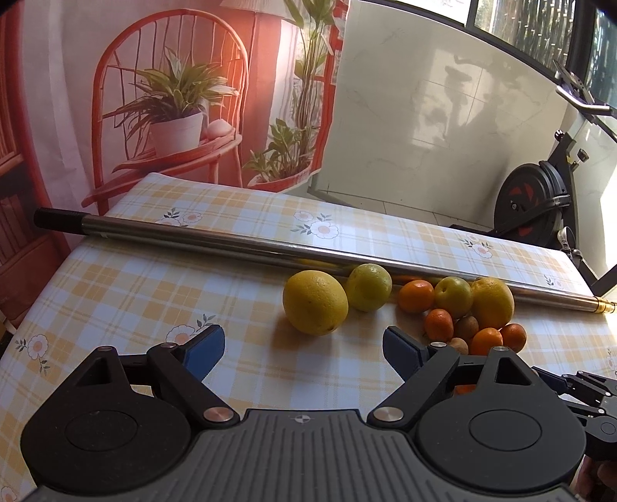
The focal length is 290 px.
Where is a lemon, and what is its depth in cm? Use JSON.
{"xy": [316, 306], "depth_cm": 23.2}
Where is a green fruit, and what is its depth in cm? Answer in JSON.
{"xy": [453, 292], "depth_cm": 27.1}
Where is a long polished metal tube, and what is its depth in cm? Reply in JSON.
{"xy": [300, 256], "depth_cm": 30.7}
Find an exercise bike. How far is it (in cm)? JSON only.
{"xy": [536, 197], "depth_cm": 92.0}
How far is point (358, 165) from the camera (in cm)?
133.1
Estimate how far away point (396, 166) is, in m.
1.319
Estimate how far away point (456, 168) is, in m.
1.281
